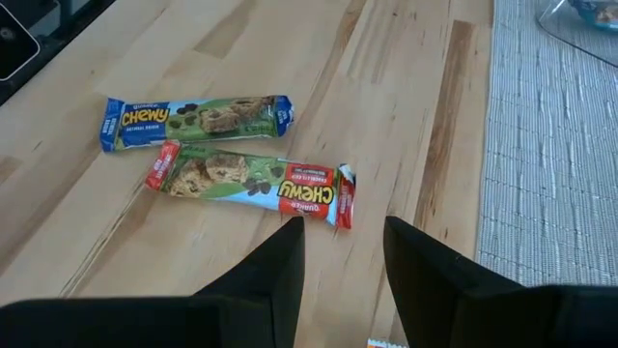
How should I move — left/right, up/down — so the gripper aims at the blue-ended bar at (193, 118)? Use a full sentence.
Answer:
The sideways and vertical offset from the gripper's axis to the blue-ended bar at (193, 118) is 94 mm left and 17 mm up.
What's the left-right separation from the fingertips to the red-ended bar at (252, 181)? Use a full sentence.
Answer:
To line the gripper up with the red-ended bar at (252, 181), it needs to move 48 mm left.
Give me the depth of the red-ended bar at (252, 181). Use a full sentence.
Answer:
The distance between the lens and the red-ended bar at (252, 181) is 195 mm.
